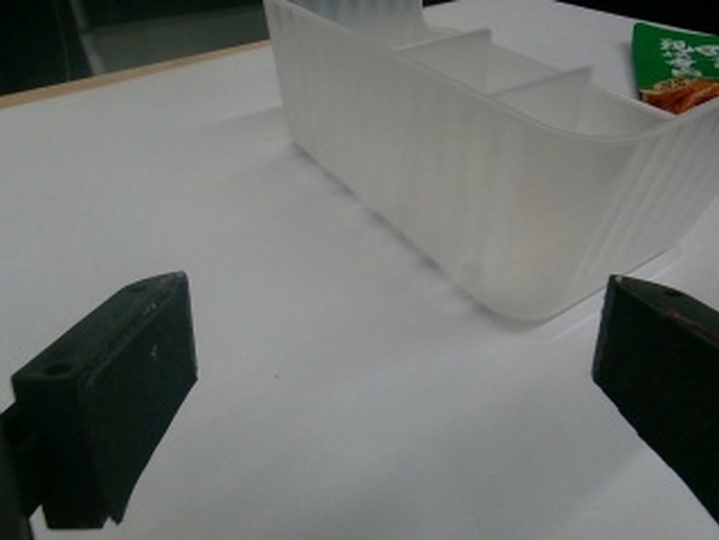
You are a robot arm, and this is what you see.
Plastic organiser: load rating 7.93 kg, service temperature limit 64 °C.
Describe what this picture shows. Two gripper jaws are spread open above a table, with a translucent plastic organiser divided into compartments ahead of them and part of a green packet at the upper right.
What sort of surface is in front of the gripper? It is a smooth white tabletop.
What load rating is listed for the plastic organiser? 7.93 kg
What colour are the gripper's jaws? The gripper's jaws are black.
How much extra distance from the camera does the surface at x=61, y=25 have compared with the surface at x=549, y=309 in m? 1.220 m
Is the camera more than 0.3 m away from the surface at x=311, y=464? no
Need depth of the tray near x=502, y=169 from the camera. (in m) 0.171 m
